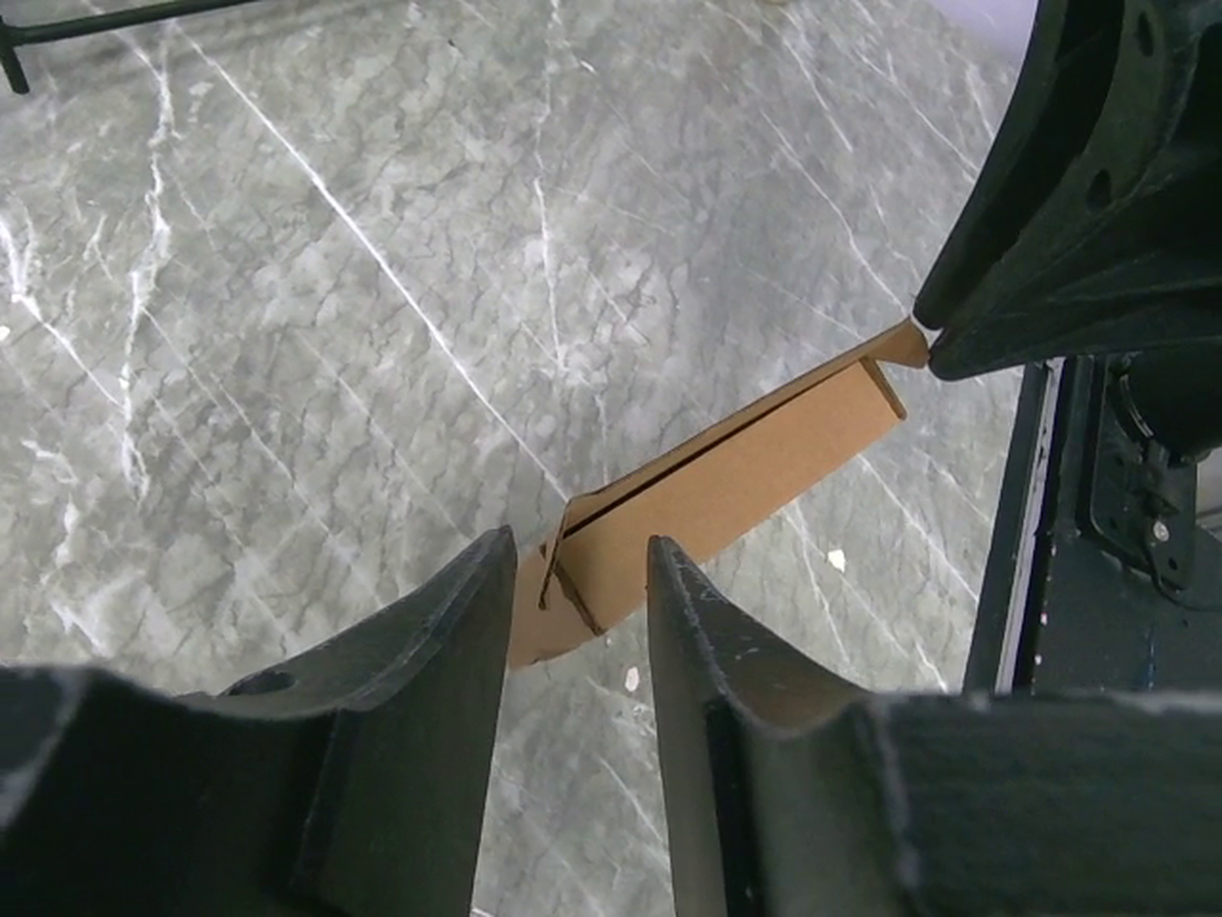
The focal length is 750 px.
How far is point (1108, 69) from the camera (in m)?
0.165
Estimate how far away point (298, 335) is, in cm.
26.4
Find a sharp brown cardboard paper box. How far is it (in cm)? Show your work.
Location: (701, 495)
Edges: (678, 446), (740, 533)
Apparent size = sqrt((740 - 678)^2 + (533 - 446)^2) = 107 px
Actual size: about 2.9 cm
Distance from the camera = focal length * actual size / apparent size = 750 * 2.9 / 107 = 20.3 cm
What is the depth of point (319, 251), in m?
0.279
